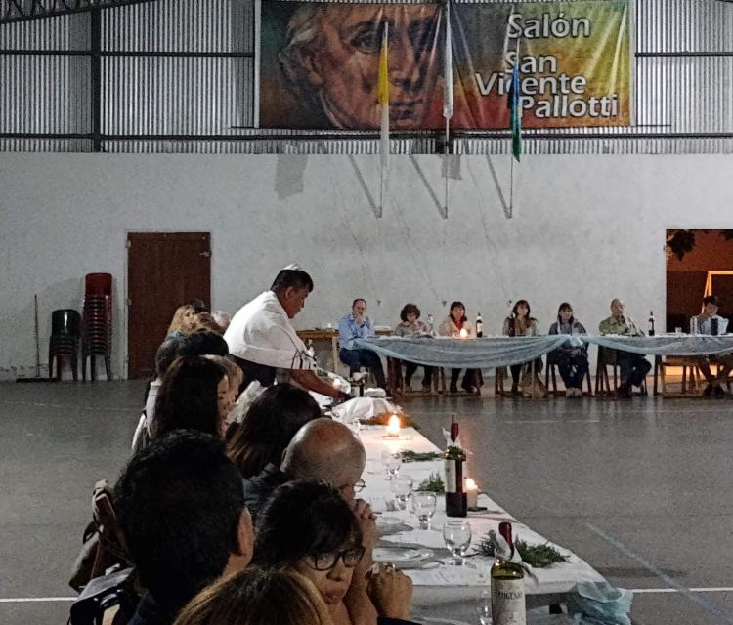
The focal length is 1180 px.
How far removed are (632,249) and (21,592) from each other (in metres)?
13.3

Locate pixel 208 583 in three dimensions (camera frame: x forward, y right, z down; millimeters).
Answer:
(1920, -257, 442)

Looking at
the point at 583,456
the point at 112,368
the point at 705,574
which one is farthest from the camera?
the point at 112,368

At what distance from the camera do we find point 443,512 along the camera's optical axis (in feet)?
12.6

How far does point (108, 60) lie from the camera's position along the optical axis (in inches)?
669

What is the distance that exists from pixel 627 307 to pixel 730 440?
714 cm

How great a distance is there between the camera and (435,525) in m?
3.65

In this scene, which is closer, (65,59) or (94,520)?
(94,520)

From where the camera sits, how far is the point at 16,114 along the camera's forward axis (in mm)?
17016

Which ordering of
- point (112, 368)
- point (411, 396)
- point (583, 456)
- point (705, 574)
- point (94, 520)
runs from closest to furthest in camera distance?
point (94, 520)
point (705, 574)
point (583, 456)
point (411, 396)
point (112, 368)

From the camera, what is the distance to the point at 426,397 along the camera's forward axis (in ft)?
46.1

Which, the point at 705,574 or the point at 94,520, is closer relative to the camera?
the point at 94,520

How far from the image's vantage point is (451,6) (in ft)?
55.6

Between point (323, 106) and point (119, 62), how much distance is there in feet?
9.94

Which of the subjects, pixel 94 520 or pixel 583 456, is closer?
pixel 94 520

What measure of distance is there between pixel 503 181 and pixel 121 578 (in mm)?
15009

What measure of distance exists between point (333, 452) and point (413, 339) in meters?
10.4

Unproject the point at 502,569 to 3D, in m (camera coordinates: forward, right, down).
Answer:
(2.63, 0.30, 0.57)

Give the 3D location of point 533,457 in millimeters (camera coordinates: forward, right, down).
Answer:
(8906, 1259, 1097)

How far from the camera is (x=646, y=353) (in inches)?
530

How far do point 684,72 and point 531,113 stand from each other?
2355 mm

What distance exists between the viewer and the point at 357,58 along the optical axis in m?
16.8

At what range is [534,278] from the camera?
16.9m
